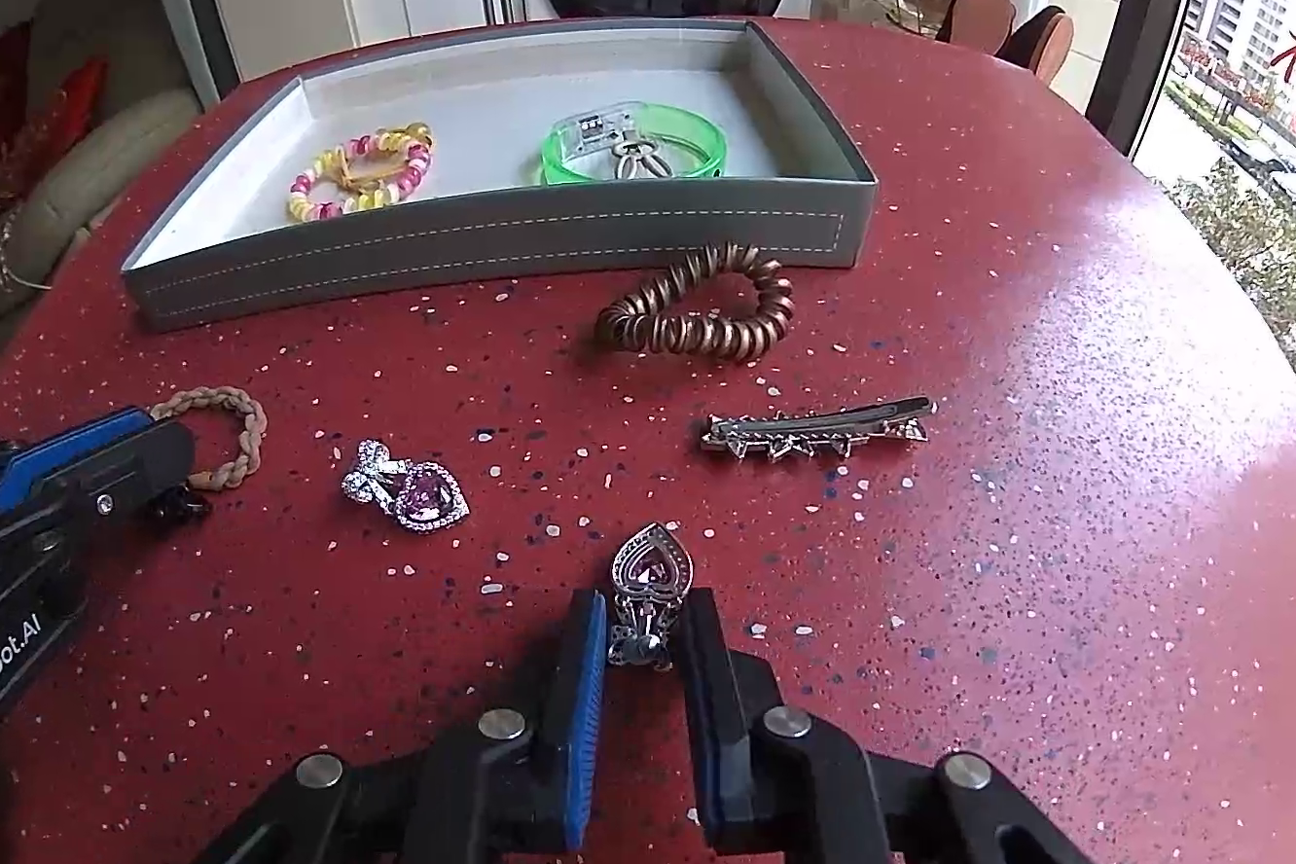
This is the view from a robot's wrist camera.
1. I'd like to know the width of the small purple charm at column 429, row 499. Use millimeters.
About 16 millimeters.
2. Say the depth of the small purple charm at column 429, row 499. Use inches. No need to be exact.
Depth: 6 inches.
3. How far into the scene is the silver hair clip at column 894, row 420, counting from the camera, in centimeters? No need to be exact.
Estimated at 15 centimeters.
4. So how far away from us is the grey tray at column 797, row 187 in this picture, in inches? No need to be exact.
The grey tray at column 797, row 187 sits about 7 inches away.
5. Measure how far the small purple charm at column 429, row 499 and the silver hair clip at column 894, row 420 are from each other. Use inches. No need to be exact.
Roughly 5 inches in a straight line.
